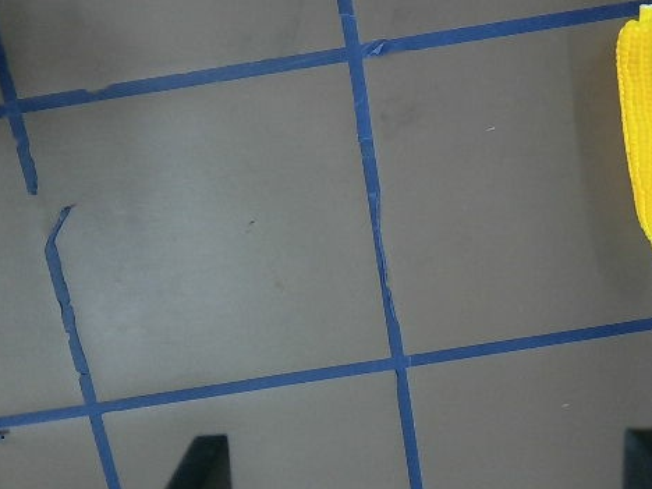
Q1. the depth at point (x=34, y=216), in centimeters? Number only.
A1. 49.5

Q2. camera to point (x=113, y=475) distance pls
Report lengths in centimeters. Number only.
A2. 55.1

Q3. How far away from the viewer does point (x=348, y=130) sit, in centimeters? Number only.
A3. 46.6

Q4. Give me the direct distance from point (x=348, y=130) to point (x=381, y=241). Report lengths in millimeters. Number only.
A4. 87

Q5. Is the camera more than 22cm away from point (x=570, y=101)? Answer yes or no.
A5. yes

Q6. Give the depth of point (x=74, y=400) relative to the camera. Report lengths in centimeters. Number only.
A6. 53.4

